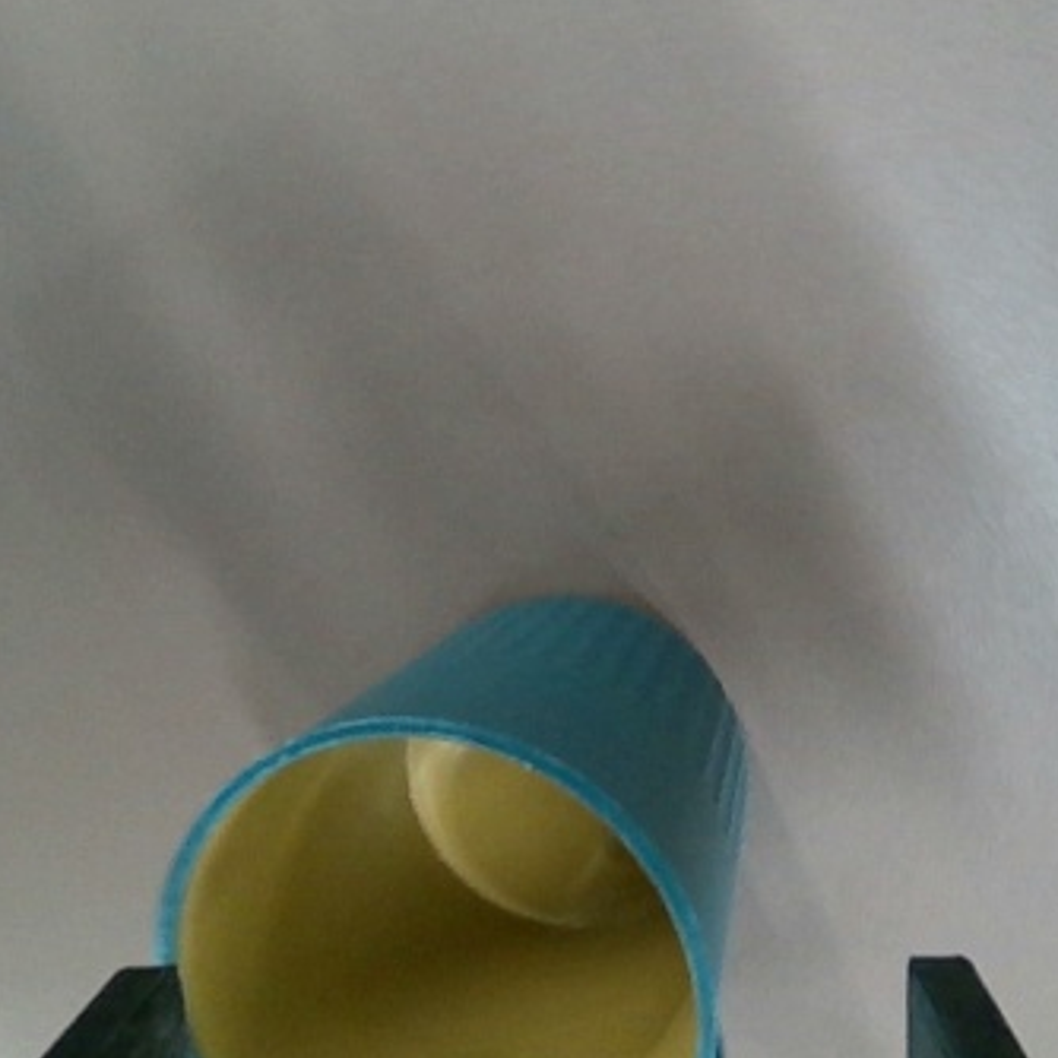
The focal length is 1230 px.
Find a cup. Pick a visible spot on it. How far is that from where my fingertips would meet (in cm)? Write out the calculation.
Where the fingertips would meet: pixel (547, 983), depth ≈ 16.4 cm
Cup: pixel (448, 913), depth ≈ 24.7 cm
Forward = object depth − fingertip depth = 24.7 − 16.4 = 8.3 cm
Right of the fingertips ≈ -2.6 cm
Down from the fingertips ≈ 1.6 cm
Total distance = √(forward² + right² + down²) = √(8.3² + (-2.6)² + 1.6²) = 8.8 cm
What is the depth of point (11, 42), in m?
0.26
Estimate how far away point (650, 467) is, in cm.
24.7
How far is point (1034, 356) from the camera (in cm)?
23.1
